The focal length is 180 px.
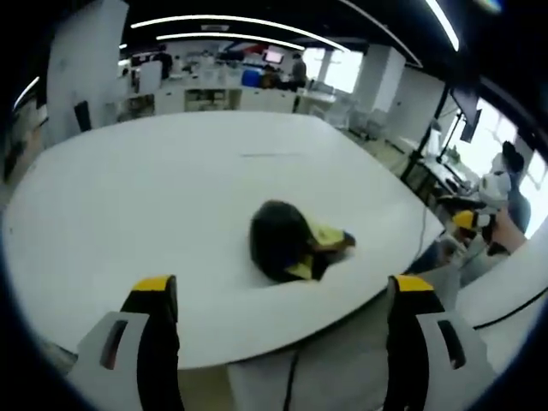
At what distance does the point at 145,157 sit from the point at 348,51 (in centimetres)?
703.5

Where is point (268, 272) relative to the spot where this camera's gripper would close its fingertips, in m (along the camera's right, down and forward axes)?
(-0.020, 0.073, 0.174)

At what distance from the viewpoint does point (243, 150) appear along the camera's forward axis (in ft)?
2.167

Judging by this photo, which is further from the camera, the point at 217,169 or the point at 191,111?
the point at 191,111

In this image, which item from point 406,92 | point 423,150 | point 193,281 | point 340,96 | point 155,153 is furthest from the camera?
point 406,92

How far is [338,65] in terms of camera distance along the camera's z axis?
5.022 m

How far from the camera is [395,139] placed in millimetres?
4181

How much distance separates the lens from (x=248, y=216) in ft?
1.390

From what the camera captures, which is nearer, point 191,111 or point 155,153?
point 155,153

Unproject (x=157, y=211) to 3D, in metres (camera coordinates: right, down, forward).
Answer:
(-0.298, 0.026, 0.366)

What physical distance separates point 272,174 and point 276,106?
2.178m

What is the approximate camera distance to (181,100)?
1783mm

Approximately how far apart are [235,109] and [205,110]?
1.232m

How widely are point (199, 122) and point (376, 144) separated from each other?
14.187 ft

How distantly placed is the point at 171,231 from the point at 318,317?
0.342 meters

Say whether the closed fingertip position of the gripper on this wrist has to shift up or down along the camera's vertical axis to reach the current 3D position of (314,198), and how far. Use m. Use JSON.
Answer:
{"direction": "up", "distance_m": 0.059}

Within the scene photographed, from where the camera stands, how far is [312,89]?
3591 millimetres

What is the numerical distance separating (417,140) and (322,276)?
5032mm

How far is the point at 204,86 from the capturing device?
6.056 ft

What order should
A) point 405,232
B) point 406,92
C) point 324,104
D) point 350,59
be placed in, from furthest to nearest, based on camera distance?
point 350,59 > point 406,92 > point 324,104 > point 405,232

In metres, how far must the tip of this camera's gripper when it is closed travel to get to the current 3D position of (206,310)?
0.215

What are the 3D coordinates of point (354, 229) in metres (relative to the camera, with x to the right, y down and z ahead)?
(0.197, 0.075, 0.462)

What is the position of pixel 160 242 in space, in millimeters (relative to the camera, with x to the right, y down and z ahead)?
(-252, 87, 311)

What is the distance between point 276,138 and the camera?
0.809 meters

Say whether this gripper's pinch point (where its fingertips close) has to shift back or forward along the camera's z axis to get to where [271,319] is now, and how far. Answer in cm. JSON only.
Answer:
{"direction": "forward", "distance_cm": 13.3}

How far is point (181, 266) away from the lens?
0.289m

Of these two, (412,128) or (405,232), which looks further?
(412,128)
